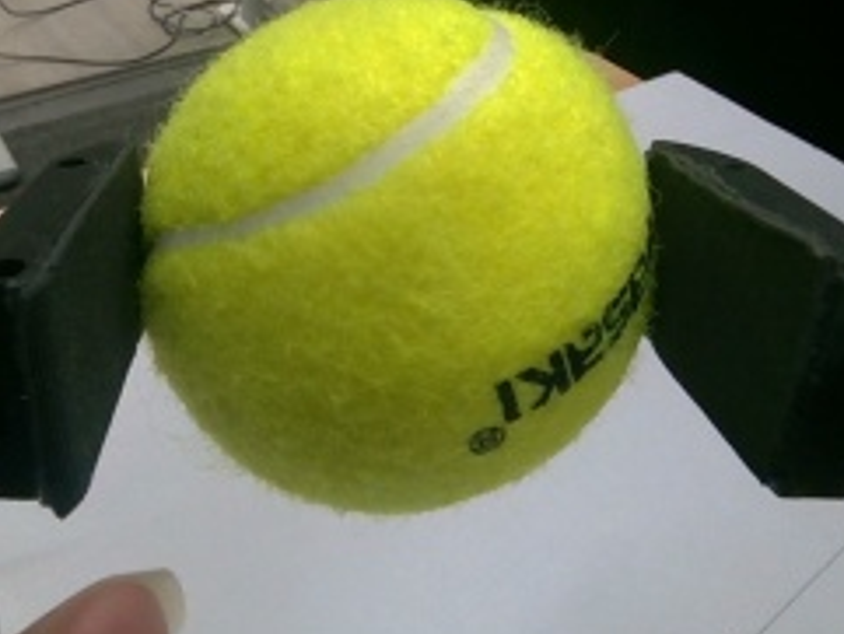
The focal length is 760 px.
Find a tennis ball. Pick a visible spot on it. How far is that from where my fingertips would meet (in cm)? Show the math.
Where the fingertips would meet: at (376, 226), depth: about 10.8 cm
Tennis ball: at (397, 246), depth: about 6.8 cm
Ahead = object depth - fingertip depth = 6.8 - 10.8 = -4.0 cm
Right of the fingertips: about 0.0 cm
Down from the fingertips: about 0.4 cm
Straight-line distance = sqrt(ahead^2 + right^2 + down^2) = sqrt((-4.0)^2 + 0.0^2 + 0.4^2) = 4.0 cm
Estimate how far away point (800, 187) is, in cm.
51.4
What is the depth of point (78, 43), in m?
2.020
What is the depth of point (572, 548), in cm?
29.6
